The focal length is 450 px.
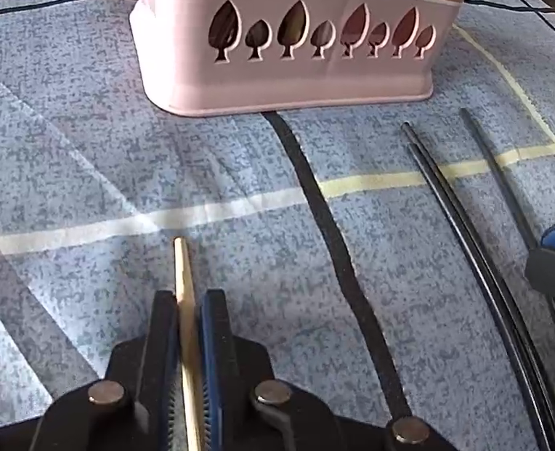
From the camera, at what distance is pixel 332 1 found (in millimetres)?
153

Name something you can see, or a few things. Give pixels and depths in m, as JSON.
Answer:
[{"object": "wooden chopstick", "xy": [185, 293], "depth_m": 0.126}]

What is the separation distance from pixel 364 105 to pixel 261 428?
0.520ft

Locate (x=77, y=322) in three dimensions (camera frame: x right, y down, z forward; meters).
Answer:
(-0.055, 0.028, 0.115)

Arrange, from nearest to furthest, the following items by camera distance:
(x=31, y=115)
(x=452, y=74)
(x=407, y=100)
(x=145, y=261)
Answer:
1. (x=145, y=261)
2. (x=31, y=115)
3. (x=407, y=100)
4. (x=452, y=74)

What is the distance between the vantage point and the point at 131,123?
160 millimetres

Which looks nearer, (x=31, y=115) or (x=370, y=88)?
(x=31, y=115)

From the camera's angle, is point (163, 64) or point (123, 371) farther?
point (163, 64)

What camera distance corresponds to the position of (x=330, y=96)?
19.1 centimetres

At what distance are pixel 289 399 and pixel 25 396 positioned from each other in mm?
73

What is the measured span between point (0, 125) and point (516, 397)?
0.709 ft

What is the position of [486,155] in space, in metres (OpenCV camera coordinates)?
(0.102, -0.031, 0.197)

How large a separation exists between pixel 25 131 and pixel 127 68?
0.190ft

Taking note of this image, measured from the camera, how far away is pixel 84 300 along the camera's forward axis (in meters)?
0.119

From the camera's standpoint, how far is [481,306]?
15.0 centimetres

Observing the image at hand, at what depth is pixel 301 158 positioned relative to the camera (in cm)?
16.7

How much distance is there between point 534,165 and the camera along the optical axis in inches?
7.95

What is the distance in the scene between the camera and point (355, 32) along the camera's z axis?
17.2cm
